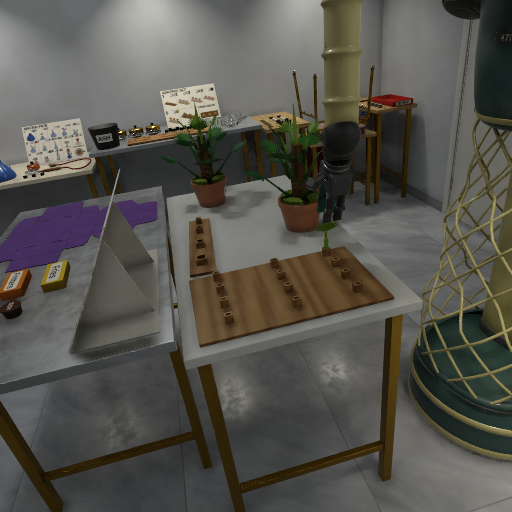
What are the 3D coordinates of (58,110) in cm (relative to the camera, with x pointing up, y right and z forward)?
(110.7, -150.3, 300.5)

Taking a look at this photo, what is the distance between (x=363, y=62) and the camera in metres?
3.37

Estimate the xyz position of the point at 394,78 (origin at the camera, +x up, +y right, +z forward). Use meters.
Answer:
(1.471, 1.148, 3.272)

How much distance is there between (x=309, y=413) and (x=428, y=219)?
1963mm

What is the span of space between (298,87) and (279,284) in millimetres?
2741

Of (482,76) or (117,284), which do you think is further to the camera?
(482,76)

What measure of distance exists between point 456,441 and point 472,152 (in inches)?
76.67

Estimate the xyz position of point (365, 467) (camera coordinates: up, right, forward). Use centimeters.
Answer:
(-73.0, 37.8, 136.4)

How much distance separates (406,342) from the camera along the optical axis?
73.40 inches

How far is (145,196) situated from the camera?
1694 millimetres

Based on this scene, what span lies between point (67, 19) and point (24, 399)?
8.260 feet

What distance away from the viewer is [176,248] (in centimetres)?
135.3

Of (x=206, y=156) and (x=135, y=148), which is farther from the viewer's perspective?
(x=135, y=148)

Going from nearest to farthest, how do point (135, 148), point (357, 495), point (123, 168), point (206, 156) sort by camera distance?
1. point (357, 495)
2. point (206, 156)
3. point (135, 148)
4. point (123, 168)

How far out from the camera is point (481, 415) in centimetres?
128.8

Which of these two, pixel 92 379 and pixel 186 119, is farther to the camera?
pixel 186 119

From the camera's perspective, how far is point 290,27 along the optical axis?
10.232ft

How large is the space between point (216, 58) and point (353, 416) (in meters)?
2.76

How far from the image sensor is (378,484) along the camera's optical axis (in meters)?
1.31

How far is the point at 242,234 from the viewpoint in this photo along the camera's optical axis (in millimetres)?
1387

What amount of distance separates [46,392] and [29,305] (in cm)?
105.8

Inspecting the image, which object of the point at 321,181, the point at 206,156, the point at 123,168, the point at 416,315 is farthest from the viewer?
the point at 123,168

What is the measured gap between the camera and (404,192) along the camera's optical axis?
10.957 ft
